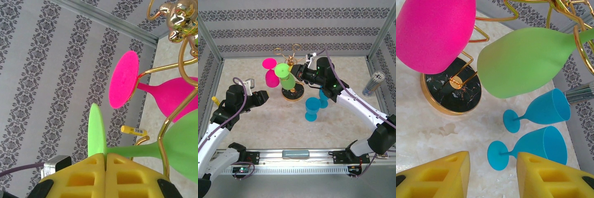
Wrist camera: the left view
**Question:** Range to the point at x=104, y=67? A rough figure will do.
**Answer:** 72 cm

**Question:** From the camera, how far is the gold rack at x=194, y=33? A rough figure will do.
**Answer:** 10 cm

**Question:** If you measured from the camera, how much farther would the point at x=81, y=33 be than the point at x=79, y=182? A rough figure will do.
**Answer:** 62 cm

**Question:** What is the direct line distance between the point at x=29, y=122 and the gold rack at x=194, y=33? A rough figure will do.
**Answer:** 64 cm

